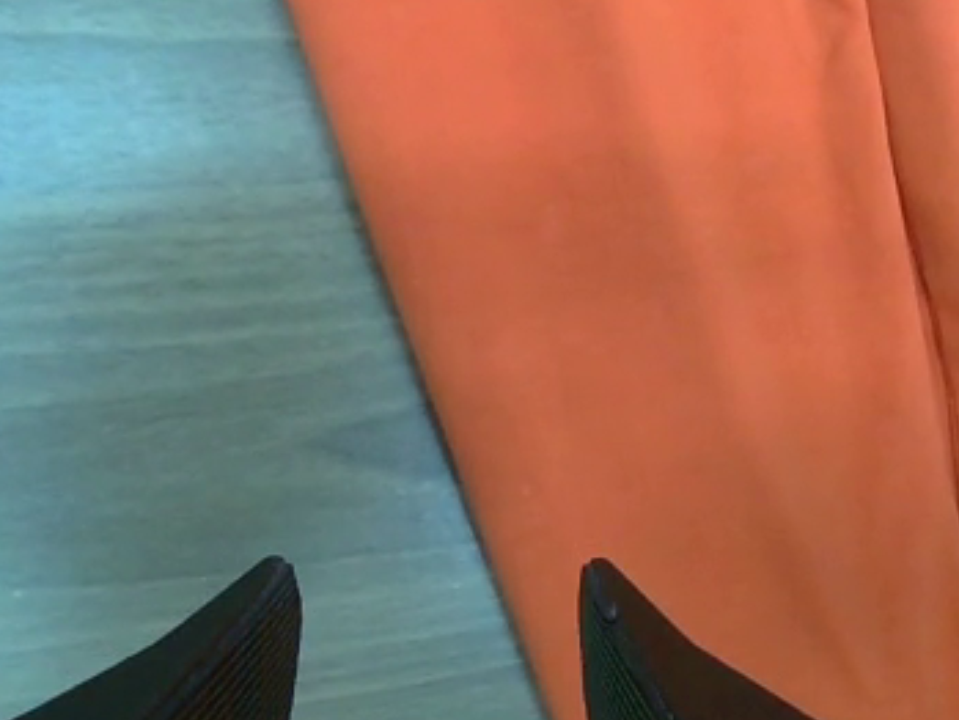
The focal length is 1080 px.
what's the forward distance to the pinched orange cloth at (790, 127) from the fingertips along the gripper's axis
Answer: ~0.118 meters
